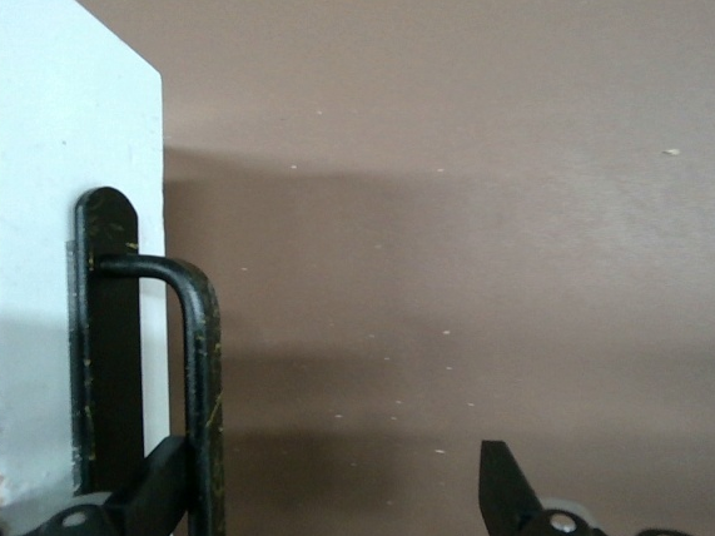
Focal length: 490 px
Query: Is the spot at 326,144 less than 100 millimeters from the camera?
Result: No.
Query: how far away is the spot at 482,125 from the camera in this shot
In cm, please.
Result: 28.6 centimeters.
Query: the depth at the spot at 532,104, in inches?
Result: 11.1 inches.
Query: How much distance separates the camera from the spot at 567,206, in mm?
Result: 277 millimeters.
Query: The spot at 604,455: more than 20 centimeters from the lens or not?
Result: Yes.
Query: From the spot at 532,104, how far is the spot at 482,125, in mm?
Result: 31 millimeters.
